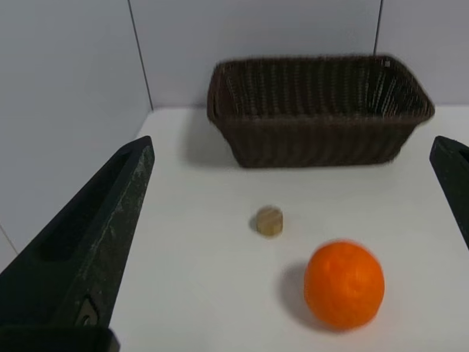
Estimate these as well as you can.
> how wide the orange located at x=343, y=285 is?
0.070 m
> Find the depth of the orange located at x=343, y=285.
0.321 m
